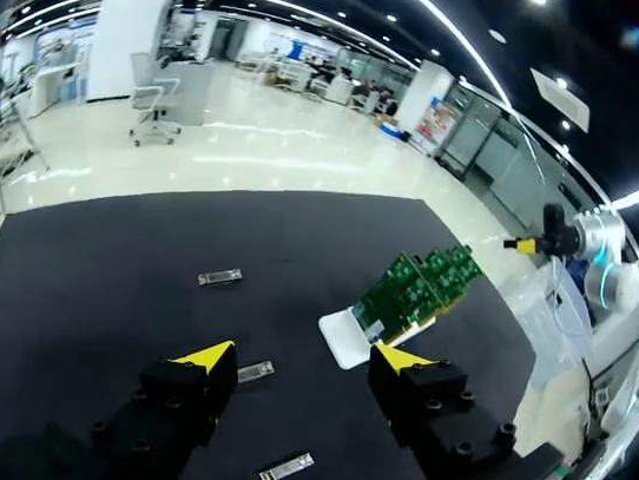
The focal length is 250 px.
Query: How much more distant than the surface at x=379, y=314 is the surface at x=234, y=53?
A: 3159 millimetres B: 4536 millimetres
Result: B: 4536 millimetres
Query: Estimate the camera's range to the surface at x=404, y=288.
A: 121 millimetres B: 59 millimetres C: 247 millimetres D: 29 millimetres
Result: C: 247 millimetres
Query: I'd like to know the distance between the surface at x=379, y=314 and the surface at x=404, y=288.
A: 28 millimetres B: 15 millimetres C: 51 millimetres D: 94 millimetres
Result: C: 51 millimetres
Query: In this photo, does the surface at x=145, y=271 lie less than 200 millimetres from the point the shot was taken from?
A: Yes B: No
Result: B: No
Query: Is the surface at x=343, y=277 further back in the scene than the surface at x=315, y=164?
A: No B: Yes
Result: A: No
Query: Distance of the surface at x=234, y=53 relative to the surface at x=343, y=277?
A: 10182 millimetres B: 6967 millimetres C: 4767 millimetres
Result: B: 6967 millimetres
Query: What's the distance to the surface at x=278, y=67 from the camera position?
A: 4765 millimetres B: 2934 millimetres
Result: A: 4765 millimetres
